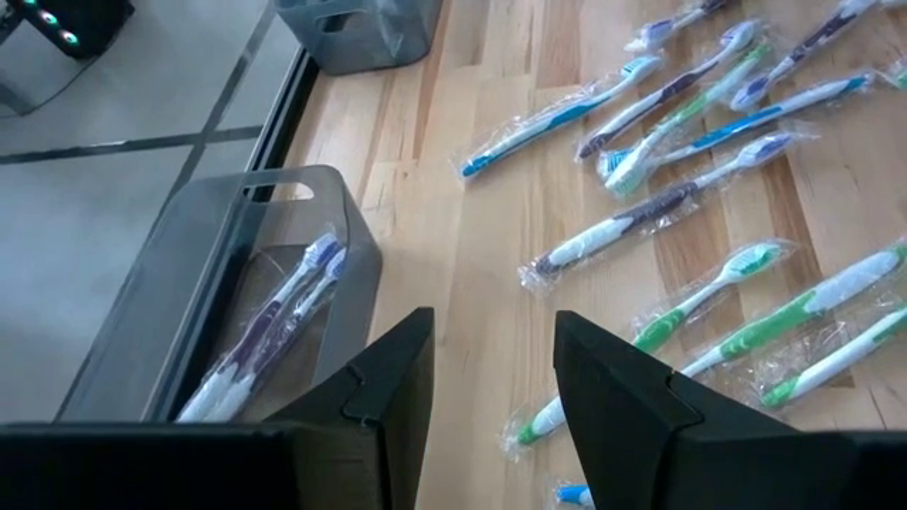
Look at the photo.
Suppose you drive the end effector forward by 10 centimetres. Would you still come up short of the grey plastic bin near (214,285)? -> yes
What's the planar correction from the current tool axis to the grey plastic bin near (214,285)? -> It's 201 millimetres to the left and 87 millimetres down in the gripper's frame.
